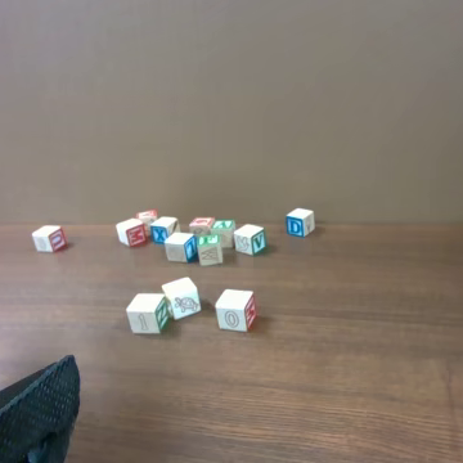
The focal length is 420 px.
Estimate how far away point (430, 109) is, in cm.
54.2
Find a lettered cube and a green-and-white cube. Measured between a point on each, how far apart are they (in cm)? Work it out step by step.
Lettered cube: pixel (179, 290), depth ≈ 44.0 cm
Green-and-white cube: pixel (211, 257), depth ≈ 54.7 cm
Difference across the image ≈ 3.2 cm
Depth difference = 54.7 − 44.0 = 10.7 cm
Straight-line distance = √(difference across the image² + depth difference²) = √(3.2² + 10.7²) = 11.2 cm
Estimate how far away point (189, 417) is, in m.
0.32
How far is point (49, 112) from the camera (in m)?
0.64
